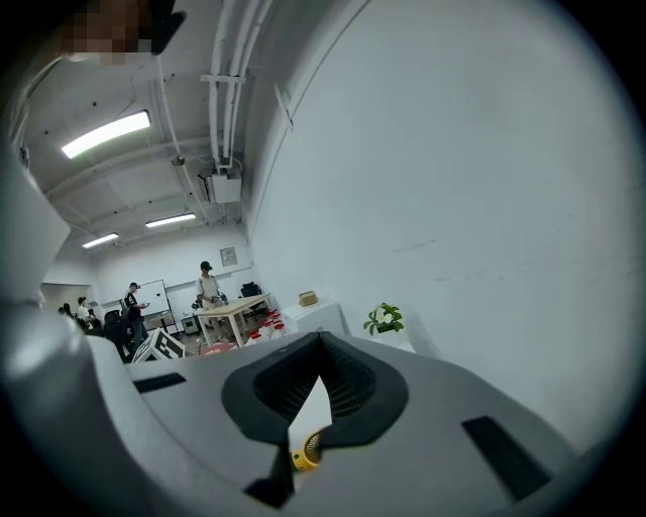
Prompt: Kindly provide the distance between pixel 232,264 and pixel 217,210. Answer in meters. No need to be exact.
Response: 1.8 m

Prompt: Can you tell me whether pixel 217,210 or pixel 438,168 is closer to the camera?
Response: Pixel 438,168

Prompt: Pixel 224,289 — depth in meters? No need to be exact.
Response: 4.5 m

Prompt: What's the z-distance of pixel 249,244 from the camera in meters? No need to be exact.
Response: 4.6 m

